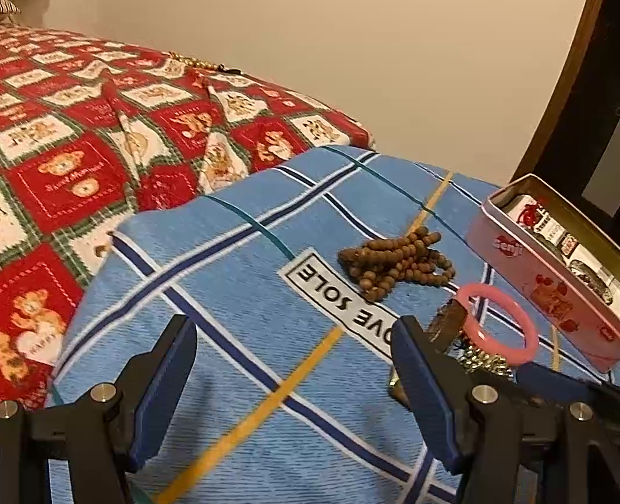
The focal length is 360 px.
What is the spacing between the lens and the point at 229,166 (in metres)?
0.308

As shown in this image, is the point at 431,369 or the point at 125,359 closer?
the point at 431,369

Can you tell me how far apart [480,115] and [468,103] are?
0.062m

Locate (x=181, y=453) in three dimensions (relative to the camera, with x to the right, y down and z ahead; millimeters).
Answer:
(-48, 79, 116)

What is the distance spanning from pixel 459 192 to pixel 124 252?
32.7 cm

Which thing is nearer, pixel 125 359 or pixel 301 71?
pixel 125 359

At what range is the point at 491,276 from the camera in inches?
11.09

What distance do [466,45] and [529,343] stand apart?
1.206 metres

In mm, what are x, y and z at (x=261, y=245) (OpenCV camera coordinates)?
(-28, -4, 210)

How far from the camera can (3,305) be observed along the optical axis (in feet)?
0.475

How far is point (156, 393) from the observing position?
0.255 ft

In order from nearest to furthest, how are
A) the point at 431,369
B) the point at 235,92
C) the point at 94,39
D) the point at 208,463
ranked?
the point at 431,369
the point at 208,463
the point at 235,92
the point at 94,39

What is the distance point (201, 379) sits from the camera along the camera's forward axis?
142 mm

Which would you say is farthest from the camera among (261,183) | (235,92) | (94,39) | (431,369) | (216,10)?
(216,10)

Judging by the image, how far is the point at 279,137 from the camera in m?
0.382

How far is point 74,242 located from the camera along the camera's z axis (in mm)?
192

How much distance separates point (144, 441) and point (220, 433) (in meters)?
0.068

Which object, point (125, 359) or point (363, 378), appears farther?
point (363, 378)

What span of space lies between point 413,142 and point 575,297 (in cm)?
120.3

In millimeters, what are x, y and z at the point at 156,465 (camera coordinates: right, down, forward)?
(-56, 82, 108)

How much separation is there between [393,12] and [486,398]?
1.366 m

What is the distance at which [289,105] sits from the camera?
0.463m

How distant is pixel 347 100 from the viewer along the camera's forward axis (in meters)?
1.334
